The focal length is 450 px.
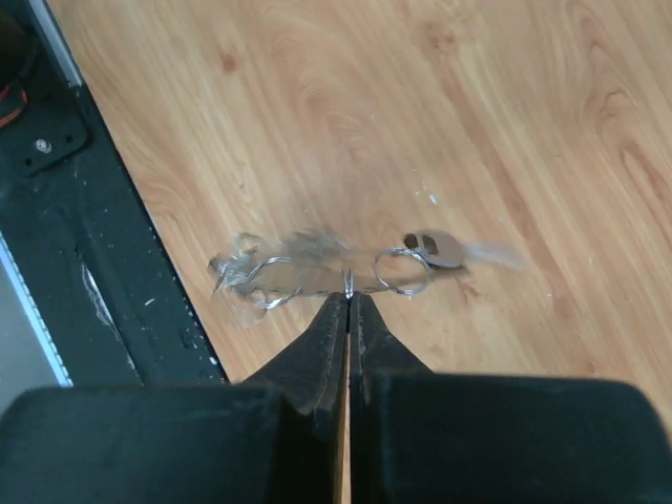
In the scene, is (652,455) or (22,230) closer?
(652,455)

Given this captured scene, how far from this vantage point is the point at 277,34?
1.186ft

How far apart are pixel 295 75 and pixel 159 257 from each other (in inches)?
7.27

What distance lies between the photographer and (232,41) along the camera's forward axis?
36.5 centimetres

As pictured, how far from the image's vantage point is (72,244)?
37.6 centimetres

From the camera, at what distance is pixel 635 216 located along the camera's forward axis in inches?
13.11

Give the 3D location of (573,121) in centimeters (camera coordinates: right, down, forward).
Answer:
(18.2, -10.0, 33.7)

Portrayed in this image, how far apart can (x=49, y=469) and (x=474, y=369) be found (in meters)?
0.35

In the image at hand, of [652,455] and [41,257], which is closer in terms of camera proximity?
[652,455]

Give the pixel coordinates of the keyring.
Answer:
[327, 268]

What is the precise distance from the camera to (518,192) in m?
0.34

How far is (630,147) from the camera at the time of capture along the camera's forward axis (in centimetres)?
33.3

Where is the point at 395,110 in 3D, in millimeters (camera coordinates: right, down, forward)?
(47, -111, 352)

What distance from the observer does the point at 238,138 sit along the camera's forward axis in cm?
36.6

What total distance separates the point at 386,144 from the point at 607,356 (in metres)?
0.23

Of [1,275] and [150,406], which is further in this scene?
[1,275]

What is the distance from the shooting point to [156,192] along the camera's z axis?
0.37m

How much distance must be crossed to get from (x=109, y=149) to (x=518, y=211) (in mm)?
333
